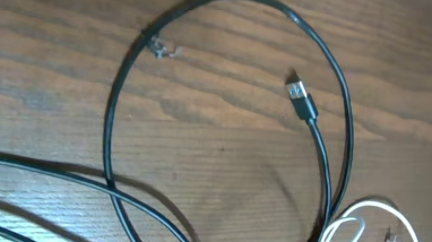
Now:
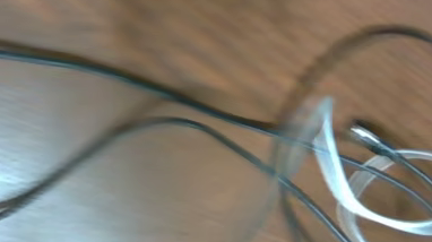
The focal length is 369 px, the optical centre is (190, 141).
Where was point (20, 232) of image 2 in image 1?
out of view
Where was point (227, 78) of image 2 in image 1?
out of view
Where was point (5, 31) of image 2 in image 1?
out of view
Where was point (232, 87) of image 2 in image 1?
out of view
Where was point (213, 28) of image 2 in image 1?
out of view
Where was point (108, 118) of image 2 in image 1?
out of view
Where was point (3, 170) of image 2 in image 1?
out of view
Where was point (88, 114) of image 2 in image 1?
out of view
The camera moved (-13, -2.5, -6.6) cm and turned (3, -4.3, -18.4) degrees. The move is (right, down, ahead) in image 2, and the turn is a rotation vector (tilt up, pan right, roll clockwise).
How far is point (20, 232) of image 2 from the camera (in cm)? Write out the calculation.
Same point in image 1: out of view, so can't triangulate
Depth by eye ≈ 23.6 cm
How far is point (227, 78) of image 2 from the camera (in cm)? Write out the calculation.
Same point in image 1: out of view, so can't triangulate
Depth by eye ≈ 25.3 cm
